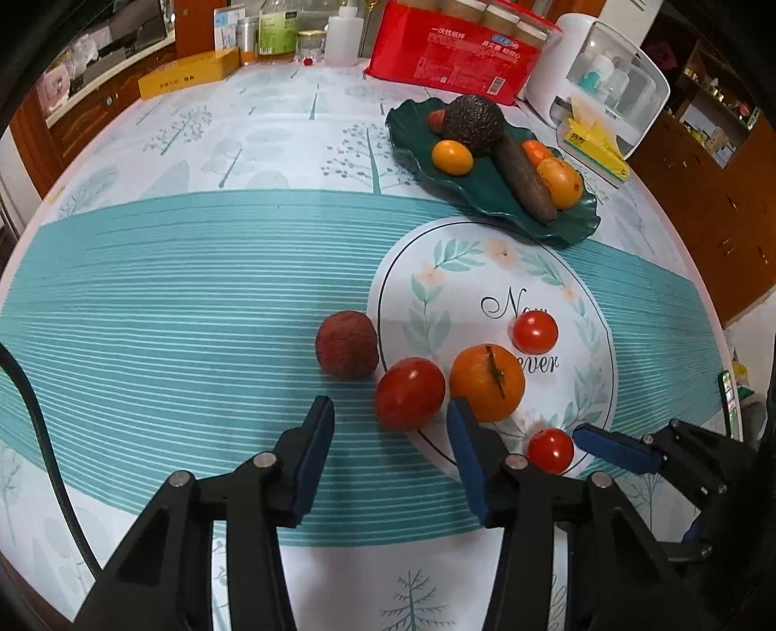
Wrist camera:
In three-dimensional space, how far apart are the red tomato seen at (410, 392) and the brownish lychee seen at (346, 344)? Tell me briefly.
They're about 3.4 cm apart.
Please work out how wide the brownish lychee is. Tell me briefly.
Best guess: 2.8 cm.
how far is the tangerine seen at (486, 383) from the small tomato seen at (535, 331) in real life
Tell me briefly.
About 5.7 cm.
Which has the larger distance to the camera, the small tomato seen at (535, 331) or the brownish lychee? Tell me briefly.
The small tomato, I'd say.
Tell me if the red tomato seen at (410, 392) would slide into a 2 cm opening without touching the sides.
no
